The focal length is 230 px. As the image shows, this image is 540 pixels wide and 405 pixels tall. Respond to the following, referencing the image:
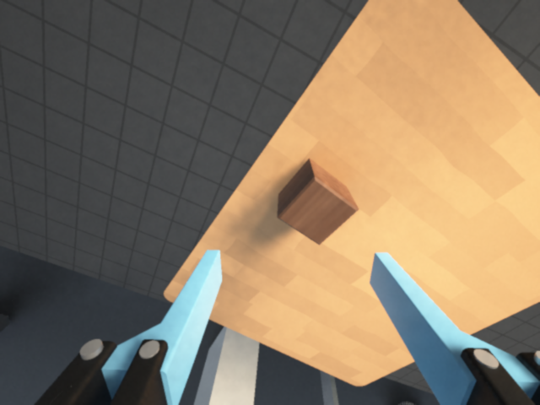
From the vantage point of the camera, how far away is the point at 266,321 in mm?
220

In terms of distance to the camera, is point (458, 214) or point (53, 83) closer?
point (53, 83)

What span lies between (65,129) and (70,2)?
2.62 inches

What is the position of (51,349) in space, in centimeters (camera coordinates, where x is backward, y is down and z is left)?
(-170.1, 109.0, 161.5)

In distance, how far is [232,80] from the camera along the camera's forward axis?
12.2cm

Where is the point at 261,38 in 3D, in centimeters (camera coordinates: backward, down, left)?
(-11.2, -8.0, 0.4)

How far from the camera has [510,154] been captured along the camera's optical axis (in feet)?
0.433

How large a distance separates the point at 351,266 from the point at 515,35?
6.11 inches

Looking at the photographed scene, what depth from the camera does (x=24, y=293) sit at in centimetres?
139.0

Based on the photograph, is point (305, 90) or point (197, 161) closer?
point (305, 90)

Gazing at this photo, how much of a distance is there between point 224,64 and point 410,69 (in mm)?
94

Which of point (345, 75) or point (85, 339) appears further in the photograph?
point (85, 339)

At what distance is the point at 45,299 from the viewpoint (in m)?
1.411

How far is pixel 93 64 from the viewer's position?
0.122 meters

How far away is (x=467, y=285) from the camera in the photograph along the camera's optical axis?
0.600ft

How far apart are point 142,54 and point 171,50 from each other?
0.053 ft

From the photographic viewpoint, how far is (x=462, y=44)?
0.109 metres
